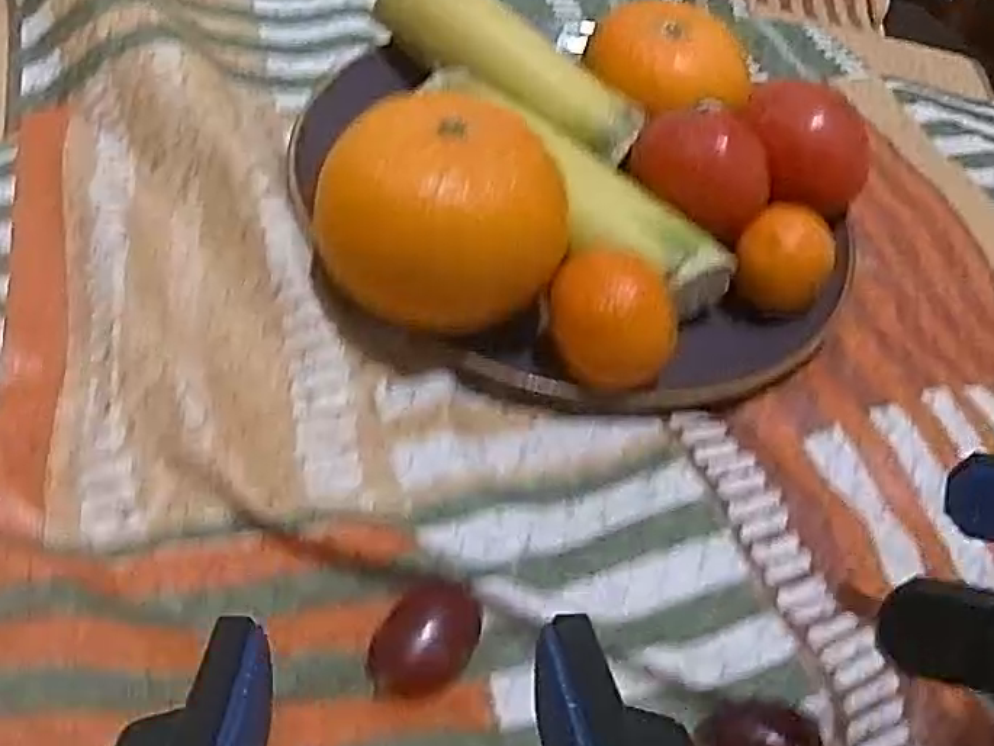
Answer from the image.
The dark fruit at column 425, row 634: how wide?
2.0 cm

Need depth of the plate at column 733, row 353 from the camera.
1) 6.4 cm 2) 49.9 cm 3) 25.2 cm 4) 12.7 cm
3

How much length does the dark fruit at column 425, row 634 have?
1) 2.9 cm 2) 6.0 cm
1

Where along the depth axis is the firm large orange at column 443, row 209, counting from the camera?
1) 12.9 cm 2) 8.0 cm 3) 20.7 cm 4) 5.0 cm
3

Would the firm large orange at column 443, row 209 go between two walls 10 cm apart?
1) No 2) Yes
2

